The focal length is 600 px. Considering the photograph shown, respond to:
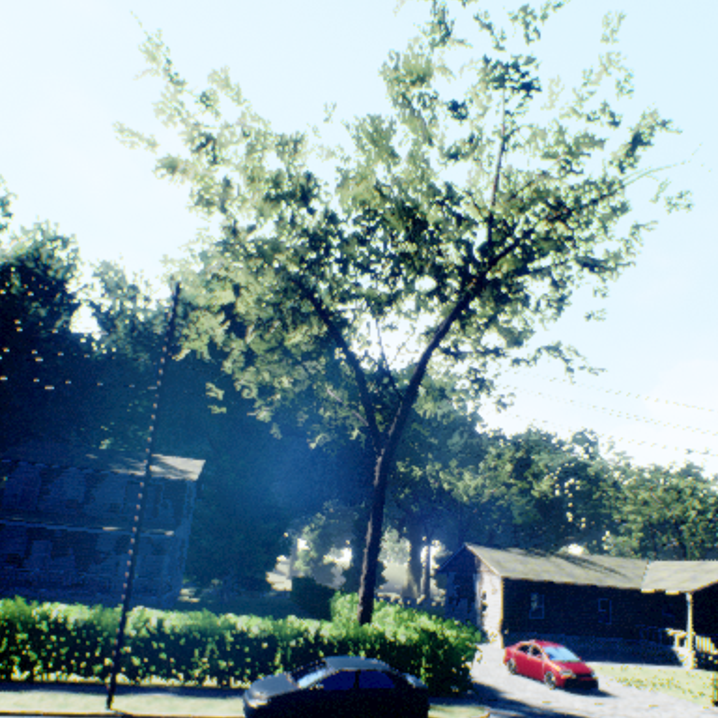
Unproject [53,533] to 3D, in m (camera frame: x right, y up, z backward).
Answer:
(-18.25, -10.59, -35.48)

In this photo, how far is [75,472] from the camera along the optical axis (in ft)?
121

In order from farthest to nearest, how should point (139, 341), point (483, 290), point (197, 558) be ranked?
point (139, 341) > point (197, 558) > point (483, 290)

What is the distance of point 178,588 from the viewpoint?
41.3 m

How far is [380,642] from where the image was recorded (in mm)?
19204

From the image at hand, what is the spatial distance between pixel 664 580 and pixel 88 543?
36.9 meters

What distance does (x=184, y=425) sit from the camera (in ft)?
192

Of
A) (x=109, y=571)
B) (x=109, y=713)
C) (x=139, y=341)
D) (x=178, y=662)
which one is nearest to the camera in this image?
(x=109, y=713)

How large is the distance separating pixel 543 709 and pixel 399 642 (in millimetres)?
5263

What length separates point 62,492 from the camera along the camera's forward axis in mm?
36329

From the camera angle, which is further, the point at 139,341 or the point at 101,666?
the point at 139,341

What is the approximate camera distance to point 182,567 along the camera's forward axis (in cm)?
4271

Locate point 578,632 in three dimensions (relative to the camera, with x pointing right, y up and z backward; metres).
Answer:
(14.50, -18.03, -36.59)

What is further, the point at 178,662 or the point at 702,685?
the point at 702,685

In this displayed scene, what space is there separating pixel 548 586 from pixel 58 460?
3191cm

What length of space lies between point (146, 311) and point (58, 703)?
57.2 m

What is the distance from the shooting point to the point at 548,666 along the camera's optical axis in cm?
2285

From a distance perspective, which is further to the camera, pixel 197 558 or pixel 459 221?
pixel 197 558

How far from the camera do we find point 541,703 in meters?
19.4

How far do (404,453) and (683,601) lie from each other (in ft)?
124

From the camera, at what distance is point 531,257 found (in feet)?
75.4

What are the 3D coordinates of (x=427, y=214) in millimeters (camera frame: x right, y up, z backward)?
(2316, 4657, -20695)

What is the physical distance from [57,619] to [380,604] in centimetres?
1826
